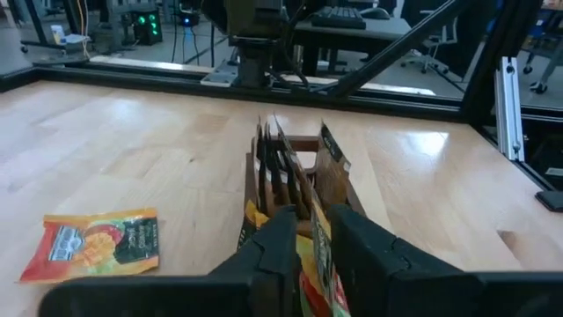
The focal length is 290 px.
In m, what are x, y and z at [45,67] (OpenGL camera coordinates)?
(-0.400, 0.158, -0.473)

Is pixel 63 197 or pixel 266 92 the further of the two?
pixel 266 92

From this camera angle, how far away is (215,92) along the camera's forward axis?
463 mm

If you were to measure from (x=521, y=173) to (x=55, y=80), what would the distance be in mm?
695

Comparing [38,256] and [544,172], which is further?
[544,172]

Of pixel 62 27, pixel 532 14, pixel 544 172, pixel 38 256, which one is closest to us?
pixel 38 256

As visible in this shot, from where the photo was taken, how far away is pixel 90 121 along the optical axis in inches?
14.28

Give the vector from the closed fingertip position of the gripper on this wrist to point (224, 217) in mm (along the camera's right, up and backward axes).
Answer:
(-59, -28, -128)

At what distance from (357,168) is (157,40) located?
5.100 m

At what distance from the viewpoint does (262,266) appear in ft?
0.200

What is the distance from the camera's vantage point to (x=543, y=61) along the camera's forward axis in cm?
353.5

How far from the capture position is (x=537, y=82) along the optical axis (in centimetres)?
341.4

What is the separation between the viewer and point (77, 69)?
1.567 ft

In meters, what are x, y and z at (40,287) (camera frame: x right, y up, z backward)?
(-0.151, -0.078, -0.174)

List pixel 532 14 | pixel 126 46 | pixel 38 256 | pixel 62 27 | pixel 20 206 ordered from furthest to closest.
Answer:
pixel 126 46
pixel 62 27
pixel 532 14
pixel 20 206
pixel 38 256

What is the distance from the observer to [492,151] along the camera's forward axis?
1.249 ft

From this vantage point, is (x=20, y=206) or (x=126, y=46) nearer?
(x=20, y=206)

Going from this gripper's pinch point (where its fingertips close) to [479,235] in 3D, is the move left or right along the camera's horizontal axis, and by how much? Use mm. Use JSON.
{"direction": "right", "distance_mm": 158}

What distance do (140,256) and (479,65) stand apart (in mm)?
497

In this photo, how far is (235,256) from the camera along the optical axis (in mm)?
66

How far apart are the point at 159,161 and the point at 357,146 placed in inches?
9.23

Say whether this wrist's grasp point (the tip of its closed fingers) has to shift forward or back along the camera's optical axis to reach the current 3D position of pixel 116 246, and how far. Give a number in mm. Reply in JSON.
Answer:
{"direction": "forward", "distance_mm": 93}

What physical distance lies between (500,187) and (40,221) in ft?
1.420

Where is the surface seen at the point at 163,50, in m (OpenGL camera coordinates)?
(-1.737, 1.592, -4.074)

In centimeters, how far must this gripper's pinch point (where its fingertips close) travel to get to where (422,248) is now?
16.1

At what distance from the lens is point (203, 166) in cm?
29.8

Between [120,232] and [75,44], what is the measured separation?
437.9 centimetres
